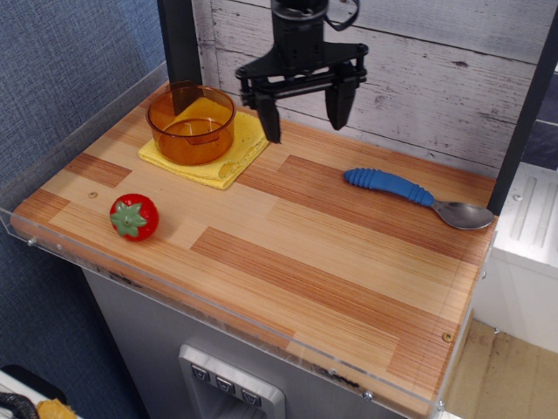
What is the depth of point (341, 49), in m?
0.406
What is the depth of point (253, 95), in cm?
40.8
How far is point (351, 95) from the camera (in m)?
0.417
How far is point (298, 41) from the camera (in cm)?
37.4
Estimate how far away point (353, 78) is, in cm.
40.7
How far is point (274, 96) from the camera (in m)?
0.403
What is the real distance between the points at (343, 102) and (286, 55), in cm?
6.5
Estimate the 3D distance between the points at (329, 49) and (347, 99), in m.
0.041
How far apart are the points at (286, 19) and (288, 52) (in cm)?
2.8
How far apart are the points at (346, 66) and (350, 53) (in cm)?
1.1
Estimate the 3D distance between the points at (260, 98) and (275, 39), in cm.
5.1
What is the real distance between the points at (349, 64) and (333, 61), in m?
0.020
